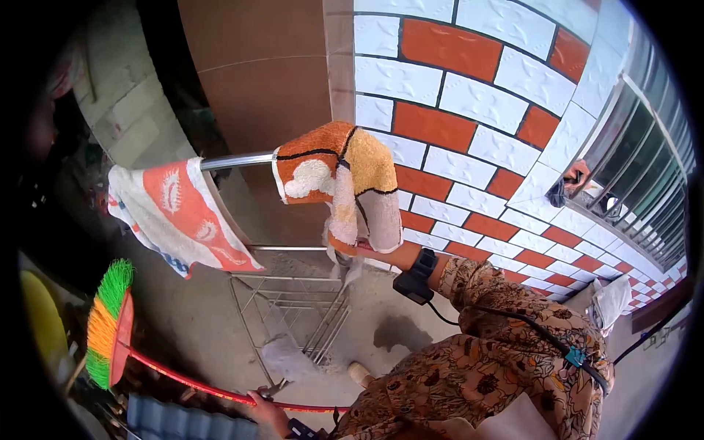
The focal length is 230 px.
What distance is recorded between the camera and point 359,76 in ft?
1.501

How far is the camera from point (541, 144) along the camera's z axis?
0.395 m

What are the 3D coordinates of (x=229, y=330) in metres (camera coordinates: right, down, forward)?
(-0.833, 0.683, 1.154)

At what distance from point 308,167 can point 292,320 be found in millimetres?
1176

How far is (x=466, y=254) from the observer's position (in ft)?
3.101

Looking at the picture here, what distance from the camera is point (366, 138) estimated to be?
0.698 feet

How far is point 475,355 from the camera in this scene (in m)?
0.185

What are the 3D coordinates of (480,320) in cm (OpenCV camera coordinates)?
(15.9, 12.6, 24.4)

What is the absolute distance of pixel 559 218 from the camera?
0.547 metres

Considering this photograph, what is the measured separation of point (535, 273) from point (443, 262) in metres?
0.952

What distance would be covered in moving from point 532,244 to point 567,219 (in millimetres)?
210

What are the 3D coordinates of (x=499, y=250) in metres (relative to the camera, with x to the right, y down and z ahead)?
(0.606, 0.115, 0.826)

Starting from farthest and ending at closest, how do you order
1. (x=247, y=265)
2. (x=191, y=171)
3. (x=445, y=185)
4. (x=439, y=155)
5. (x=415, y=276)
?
(x=445, y=185) > (x=439, y=155) > (x=247, y=265) > (x=415, y=276) > (x=191, y=171)

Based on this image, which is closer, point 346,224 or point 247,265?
point 346,224

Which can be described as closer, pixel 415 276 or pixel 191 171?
pixel 191 171

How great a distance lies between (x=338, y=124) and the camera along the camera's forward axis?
0.667 feet

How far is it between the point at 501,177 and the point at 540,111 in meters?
0.238

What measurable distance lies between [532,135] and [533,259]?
2.225 feet

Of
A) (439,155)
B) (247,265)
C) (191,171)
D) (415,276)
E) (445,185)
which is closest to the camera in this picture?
(191,171)

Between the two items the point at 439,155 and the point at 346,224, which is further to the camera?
the point at 439,155

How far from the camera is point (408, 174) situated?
68.4 centimetres

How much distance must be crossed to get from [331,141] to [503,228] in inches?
30.07

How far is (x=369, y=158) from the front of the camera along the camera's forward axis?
22.6 cm
